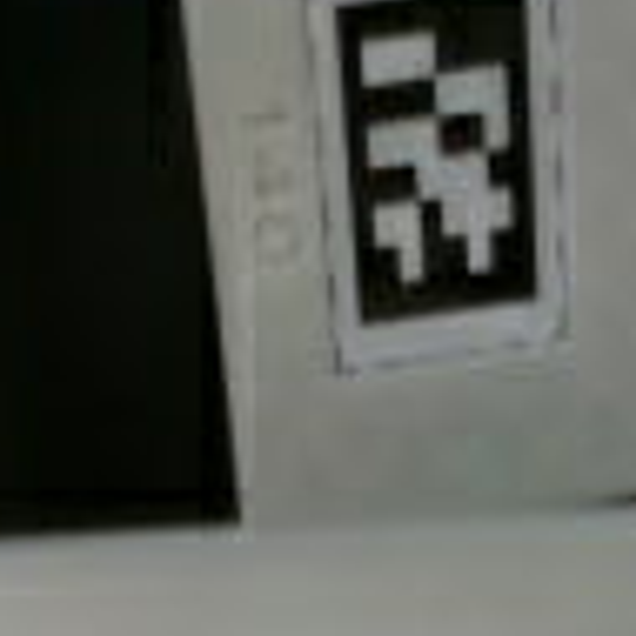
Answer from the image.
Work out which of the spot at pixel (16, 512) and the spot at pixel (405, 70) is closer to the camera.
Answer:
the spot at pixel (405, 70)
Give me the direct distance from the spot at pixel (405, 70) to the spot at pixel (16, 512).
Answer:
6.1 centimeters
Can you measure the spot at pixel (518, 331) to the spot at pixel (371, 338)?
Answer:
1.6 centimeters
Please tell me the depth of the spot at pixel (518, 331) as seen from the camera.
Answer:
11.6 centimeters
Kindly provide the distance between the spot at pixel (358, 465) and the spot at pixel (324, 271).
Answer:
1.3 centimeters
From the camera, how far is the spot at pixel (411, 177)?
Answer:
11.5 centimeters
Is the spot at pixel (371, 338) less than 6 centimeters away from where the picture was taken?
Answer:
no
